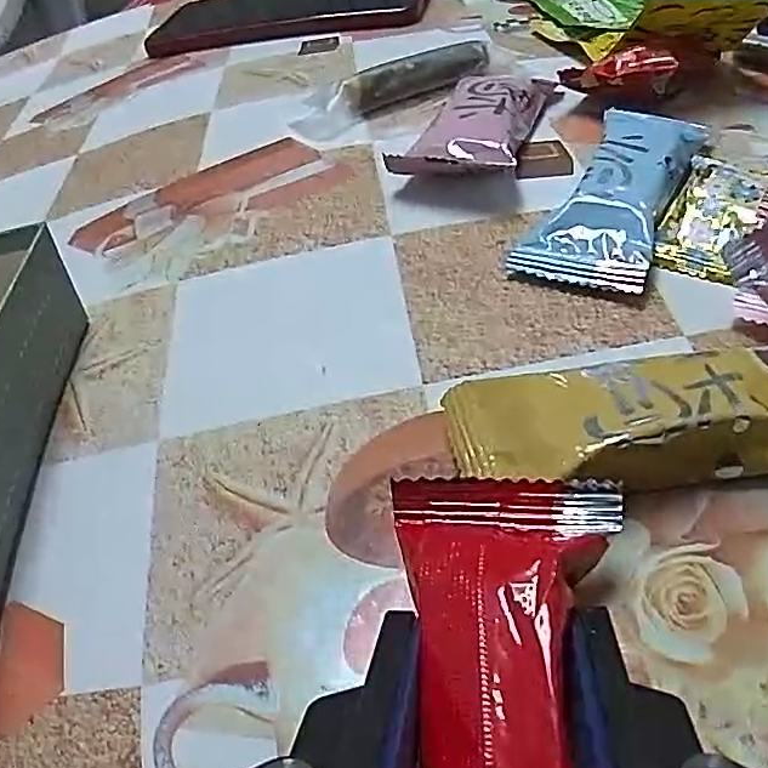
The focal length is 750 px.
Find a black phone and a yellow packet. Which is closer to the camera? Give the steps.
Black phone: at (343, 0), depth ≈ 34.9 cm
Yellow packet: at (654, 422), depth ≈ 13.9 cm
Comparison: 13.9 < 34.9
Closer: yellow packet
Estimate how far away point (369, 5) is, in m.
0.340
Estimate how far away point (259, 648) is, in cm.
13.0
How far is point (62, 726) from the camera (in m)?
0.119
